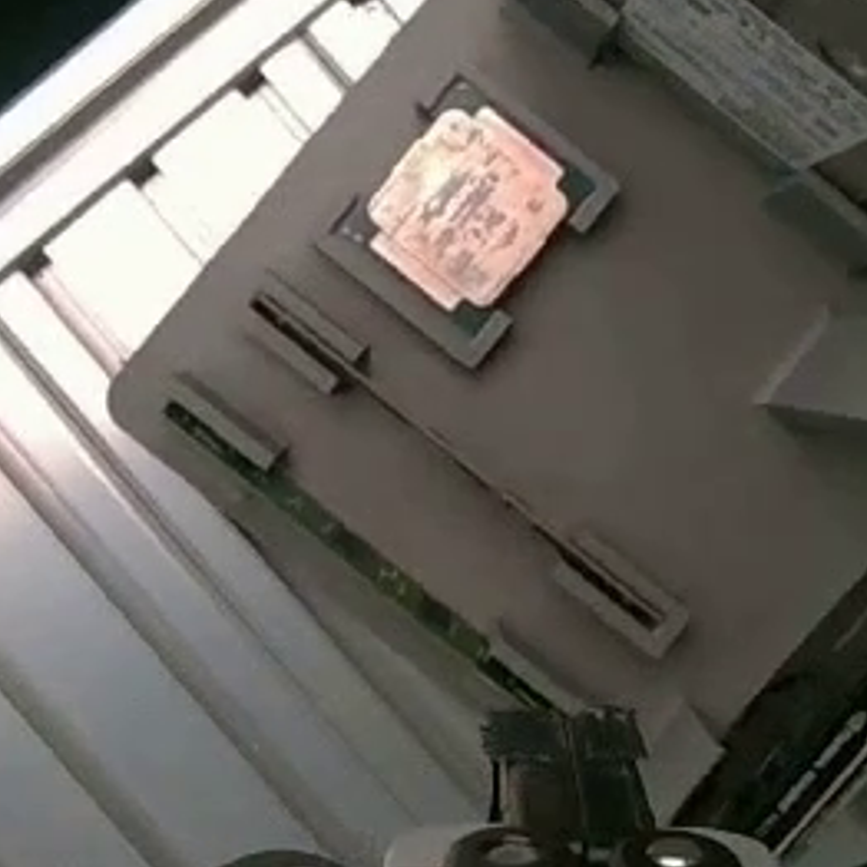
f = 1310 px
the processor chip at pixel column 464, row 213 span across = 1.7 in
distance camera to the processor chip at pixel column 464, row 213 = 13.7 in
